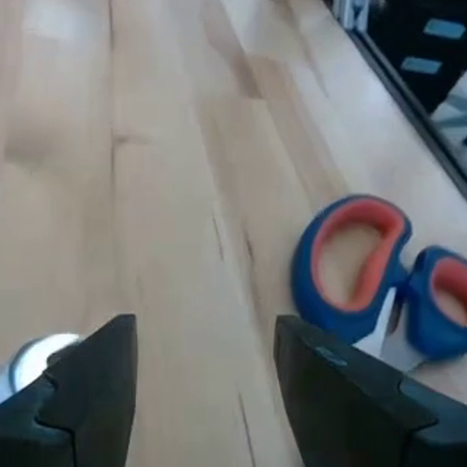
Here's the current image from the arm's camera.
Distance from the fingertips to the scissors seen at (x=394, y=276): 0.114 m.
